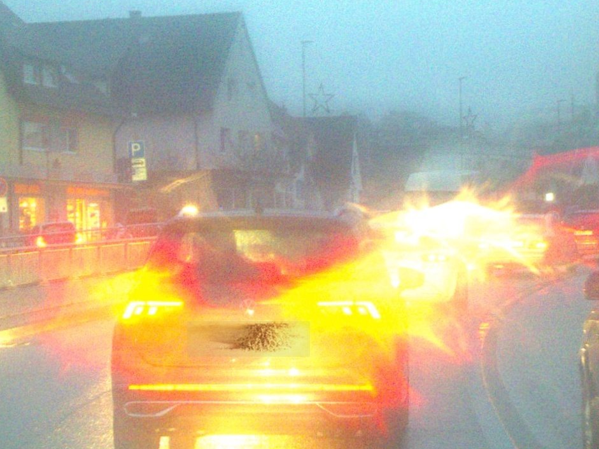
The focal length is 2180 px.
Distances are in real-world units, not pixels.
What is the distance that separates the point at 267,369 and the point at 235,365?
0.19 meters

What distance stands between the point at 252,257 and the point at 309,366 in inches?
28.0

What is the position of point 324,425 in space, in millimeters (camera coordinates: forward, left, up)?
(12564, -142, -1151)

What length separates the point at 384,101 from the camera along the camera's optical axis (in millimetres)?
12812

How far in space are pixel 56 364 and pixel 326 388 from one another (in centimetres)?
157

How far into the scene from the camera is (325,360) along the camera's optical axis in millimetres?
12604

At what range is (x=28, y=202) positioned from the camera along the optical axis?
234ft

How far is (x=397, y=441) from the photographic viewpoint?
12.7m

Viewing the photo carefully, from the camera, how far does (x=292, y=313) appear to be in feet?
41.6

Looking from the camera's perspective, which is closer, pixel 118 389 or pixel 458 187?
pixel 118 389

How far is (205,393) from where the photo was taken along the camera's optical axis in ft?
41.3

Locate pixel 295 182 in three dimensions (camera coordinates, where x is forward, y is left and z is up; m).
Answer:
(12.70, 0.02, 0.24)

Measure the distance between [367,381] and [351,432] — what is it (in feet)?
1.03

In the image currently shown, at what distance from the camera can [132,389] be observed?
12641 millimetres

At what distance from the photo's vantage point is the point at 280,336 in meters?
12.7

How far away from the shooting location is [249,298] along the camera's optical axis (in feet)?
41.5

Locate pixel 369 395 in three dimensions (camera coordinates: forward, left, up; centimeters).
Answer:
(1257, -40, -98)

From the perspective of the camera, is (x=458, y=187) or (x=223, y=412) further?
(x=458, y=187)

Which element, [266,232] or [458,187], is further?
[458,187]

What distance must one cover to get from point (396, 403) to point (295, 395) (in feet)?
1.99

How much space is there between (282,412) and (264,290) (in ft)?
2.32
